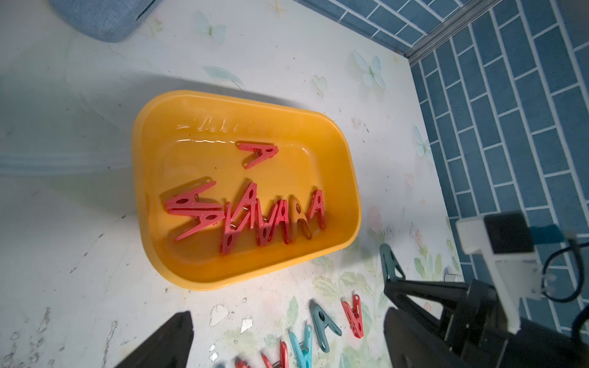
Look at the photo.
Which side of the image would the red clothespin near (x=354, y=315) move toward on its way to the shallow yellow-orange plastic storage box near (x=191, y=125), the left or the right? left
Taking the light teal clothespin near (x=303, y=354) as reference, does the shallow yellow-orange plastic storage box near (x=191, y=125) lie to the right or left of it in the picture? left
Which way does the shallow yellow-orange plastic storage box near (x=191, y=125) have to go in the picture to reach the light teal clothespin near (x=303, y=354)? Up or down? down
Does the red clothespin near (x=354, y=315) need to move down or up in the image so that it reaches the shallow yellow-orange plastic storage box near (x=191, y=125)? up
